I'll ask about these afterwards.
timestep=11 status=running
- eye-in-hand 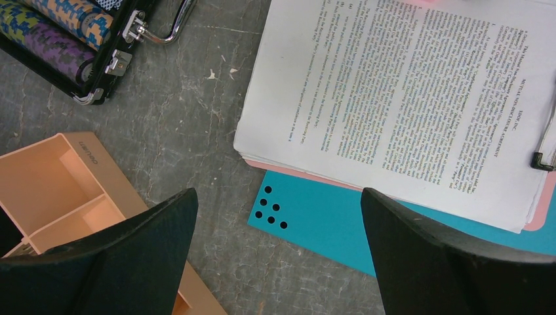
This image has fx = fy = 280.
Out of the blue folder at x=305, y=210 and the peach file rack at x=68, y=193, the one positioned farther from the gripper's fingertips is the peach file rack.
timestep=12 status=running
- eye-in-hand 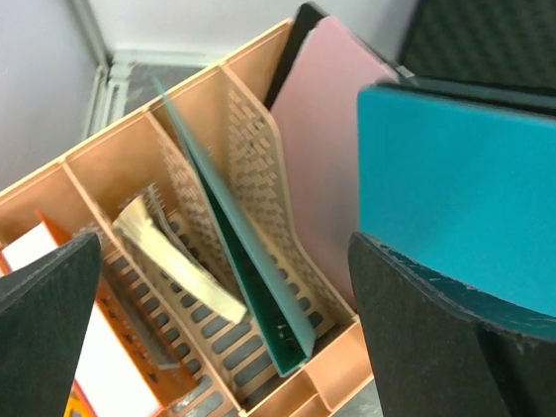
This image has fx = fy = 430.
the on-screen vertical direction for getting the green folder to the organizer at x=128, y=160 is up
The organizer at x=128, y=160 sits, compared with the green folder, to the left in the photo.
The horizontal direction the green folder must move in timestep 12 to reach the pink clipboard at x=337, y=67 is right.
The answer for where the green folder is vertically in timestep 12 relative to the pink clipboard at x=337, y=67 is down.
